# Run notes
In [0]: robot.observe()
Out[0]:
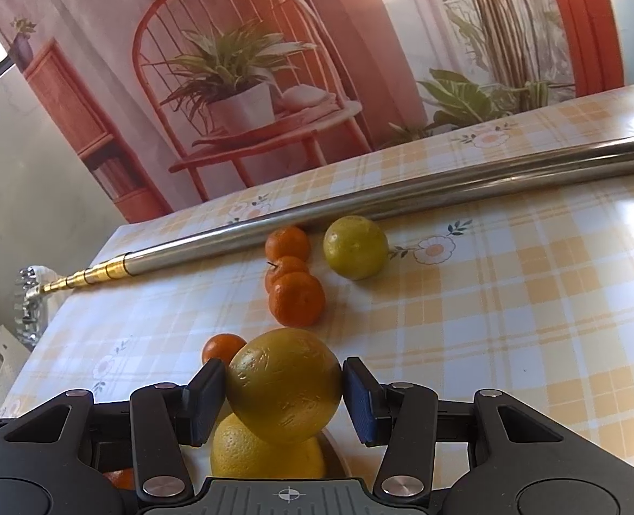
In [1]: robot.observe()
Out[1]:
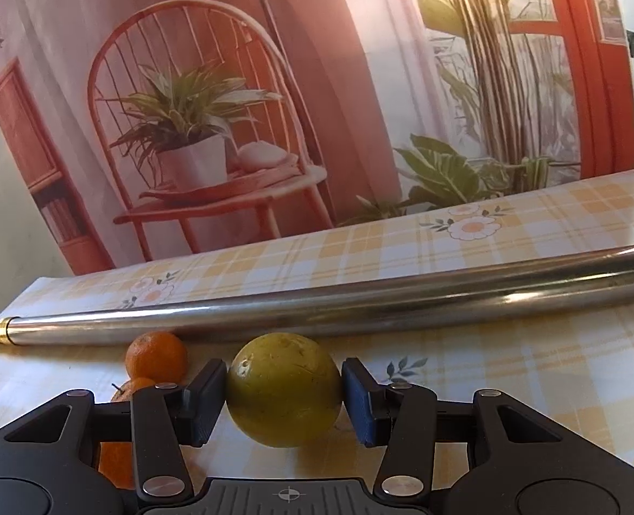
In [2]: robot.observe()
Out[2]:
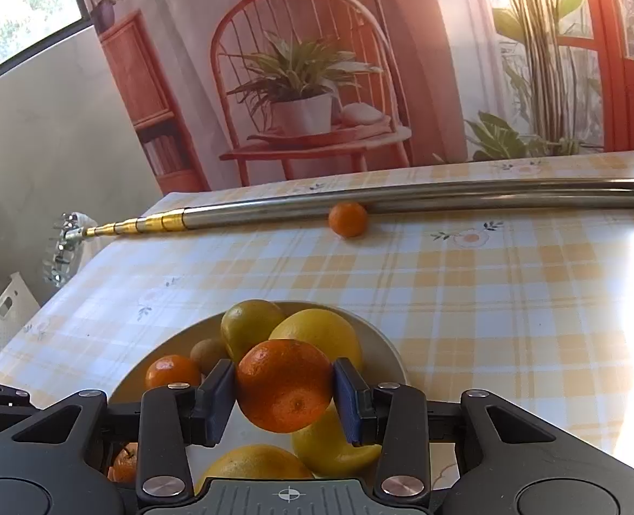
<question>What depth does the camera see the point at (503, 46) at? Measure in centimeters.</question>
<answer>Depth: 60.5 centimetres.</answer>
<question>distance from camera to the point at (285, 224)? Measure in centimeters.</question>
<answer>Roughly 46.0 centimetres.</answer>
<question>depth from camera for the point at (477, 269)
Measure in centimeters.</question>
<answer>That's 30.8 centimetres.</answer>
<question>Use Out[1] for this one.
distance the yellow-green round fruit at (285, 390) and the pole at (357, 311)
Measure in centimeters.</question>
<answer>Close to 8.4 centimetres.</answer>
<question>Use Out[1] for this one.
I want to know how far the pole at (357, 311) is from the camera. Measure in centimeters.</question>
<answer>Roughly 20.4 centimetres from the viewpoint.</answer>
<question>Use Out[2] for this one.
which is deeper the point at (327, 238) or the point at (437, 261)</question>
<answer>I think the point at (327, 238).</answer>
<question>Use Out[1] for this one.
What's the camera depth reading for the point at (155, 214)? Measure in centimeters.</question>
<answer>Roughly 76.8 centimetres.</answer>
